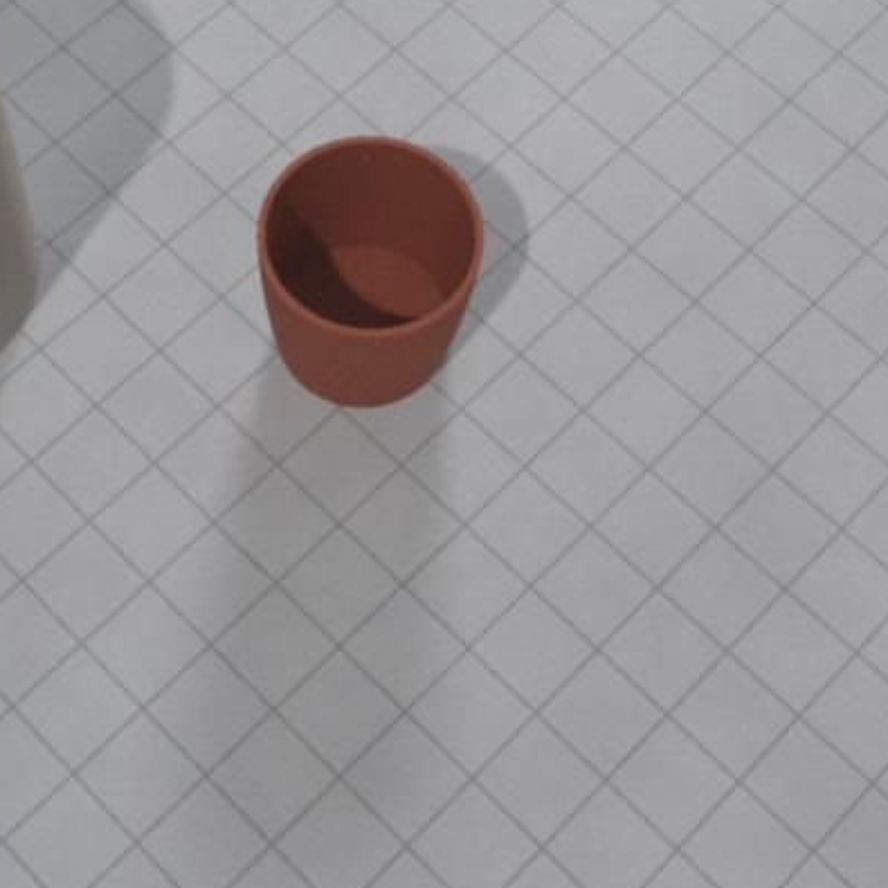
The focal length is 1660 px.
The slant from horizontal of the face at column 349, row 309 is 0 degrees.
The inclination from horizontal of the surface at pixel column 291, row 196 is 88 degrees.
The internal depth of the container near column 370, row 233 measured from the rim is 5 cm.
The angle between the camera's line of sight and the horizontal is 68 degrees.
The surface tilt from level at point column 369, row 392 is 84 degrees.
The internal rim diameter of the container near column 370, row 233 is 5 cm.
